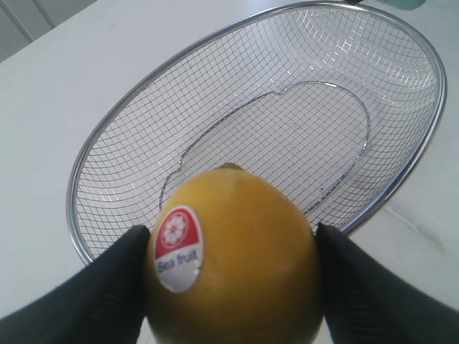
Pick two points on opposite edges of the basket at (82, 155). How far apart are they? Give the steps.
Real size: about 26.6 cm
Edge pixels: (82, 145), (444, 104)
Size in pixels = sqrt((444 - 82)^2 + (145 - 104)^2) = 364 px
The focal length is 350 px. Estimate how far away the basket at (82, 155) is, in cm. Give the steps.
Distance from the camera = focal length * real size / size in pixels = 350 * 26.6 / 364 = 25.6 cm
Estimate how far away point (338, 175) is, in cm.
29.8
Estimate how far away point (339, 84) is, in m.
0.345
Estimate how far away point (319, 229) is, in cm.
11.2
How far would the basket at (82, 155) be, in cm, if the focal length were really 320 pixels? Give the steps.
Distance from the camera = focal length * real size / size in pixels = 320 * 26.6 / 364 = 23.4 cm
